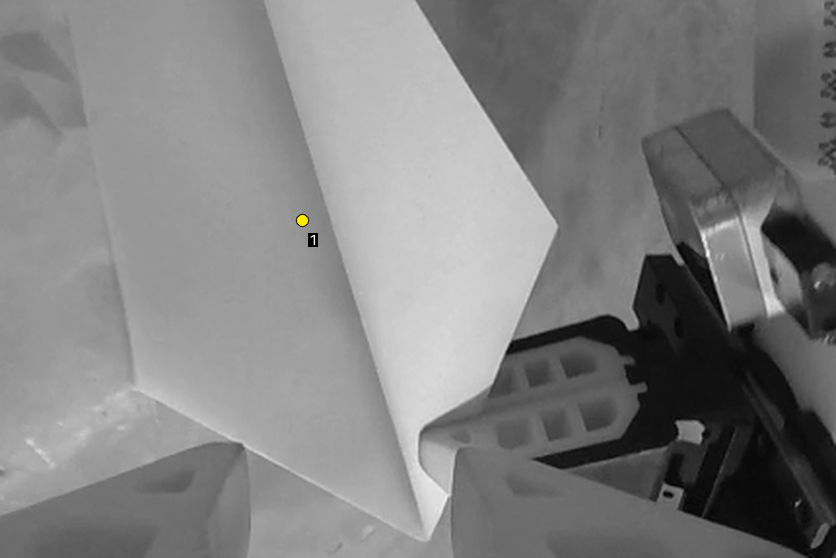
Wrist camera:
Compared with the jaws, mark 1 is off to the left.
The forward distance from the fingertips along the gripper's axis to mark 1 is 11 cm.
